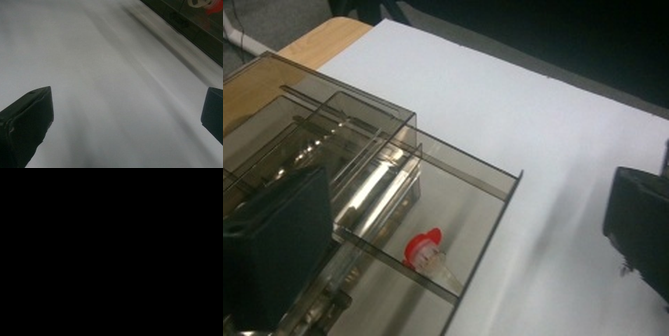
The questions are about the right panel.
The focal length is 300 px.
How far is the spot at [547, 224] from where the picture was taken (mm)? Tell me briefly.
Seen from the camera, the spot at [547, 224] lies at a depth of 266 millimeters.
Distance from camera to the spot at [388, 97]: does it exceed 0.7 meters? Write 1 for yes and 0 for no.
0
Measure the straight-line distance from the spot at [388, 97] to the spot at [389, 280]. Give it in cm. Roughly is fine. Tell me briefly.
The real-world distance between the spot at [388, 97] and the spot at [389, 280] is approximately 21 centimeters.
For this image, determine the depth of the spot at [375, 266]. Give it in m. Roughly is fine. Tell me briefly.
From the viewpoint of this photo, the spot at [375, 266] is 0.24 meters away.
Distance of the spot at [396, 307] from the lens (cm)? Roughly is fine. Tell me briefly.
The distance from the camera to the spot at [396, 307] is 22 centimeters.
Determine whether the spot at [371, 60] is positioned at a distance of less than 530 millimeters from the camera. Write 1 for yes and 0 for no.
1
